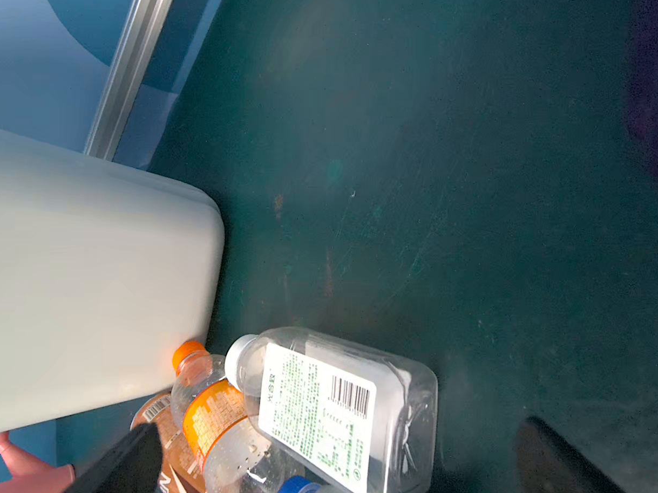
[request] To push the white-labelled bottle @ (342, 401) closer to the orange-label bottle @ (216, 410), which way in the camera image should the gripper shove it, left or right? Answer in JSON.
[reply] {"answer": "left"}
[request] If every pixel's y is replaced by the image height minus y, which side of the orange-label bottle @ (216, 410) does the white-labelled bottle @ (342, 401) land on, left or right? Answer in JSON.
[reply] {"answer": "right"}
